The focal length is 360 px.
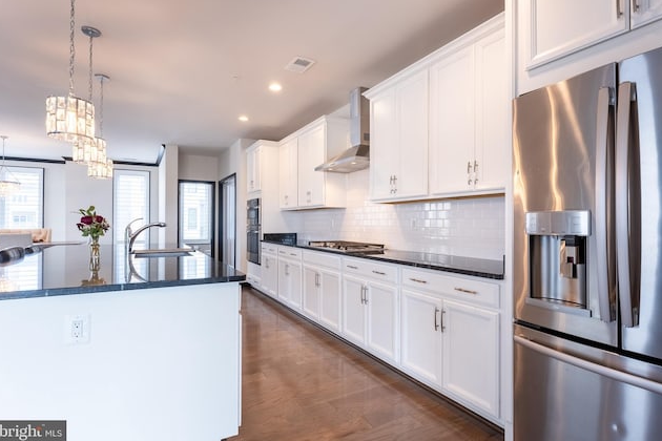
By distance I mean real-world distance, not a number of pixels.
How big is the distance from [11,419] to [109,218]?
825 centimetres

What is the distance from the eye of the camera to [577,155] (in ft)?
4.79

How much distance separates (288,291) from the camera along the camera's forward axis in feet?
15.1

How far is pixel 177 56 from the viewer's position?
323cm

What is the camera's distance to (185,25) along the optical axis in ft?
8.93

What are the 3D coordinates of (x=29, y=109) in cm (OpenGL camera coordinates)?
(-408, 150, -485)

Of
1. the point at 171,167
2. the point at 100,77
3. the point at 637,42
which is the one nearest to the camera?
the point at 637,42

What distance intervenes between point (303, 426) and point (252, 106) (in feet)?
12.5

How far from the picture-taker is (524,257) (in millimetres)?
1667

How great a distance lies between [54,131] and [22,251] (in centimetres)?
91

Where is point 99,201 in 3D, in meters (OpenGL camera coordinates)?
(-5.45, 0.46, -8.42)

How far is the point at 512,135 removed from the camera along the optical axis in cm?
175

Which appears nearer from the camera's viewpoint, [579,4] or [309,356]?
[579,4]

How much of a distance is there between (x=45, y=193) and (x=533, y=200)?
1031cm

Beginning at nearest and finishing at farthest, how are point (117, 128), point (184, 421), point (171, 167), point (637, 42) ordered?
point (637, 42) < point (184, 421) < point (117, 128) < point (171, 167)

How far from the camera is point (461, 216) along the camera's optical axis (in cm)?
292

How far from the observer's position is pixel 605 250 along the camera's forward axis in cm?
133

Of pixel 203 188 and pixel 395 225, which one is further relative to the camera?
pixel 203 188

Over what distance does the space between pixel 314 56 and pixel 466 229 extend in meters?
2.00

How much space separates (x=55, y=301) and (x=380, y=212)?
3048 mm

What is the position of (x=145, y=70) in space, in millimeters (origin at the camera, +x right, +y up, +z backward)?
(-1840, 1485, -3553)

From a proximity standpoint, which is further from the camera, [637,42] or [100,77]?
[100,77]

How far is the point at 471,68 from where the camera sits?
7.97 feet
